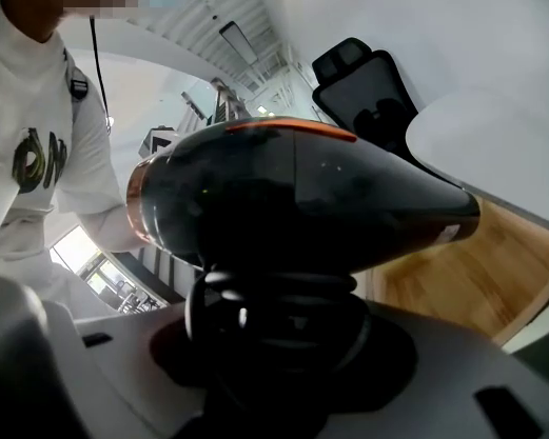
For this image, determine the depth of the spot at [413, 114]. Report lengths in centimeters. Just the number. 56.3
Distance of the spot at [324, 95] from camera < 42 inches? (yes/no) yes
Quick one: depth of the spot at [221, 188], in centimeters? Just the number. 7.8
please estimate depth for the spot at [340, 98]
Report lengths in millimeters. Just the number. 676
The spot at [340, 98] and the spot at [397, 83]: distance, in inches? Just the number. 12.5
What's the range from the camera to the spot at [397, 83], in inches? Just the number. 20.2
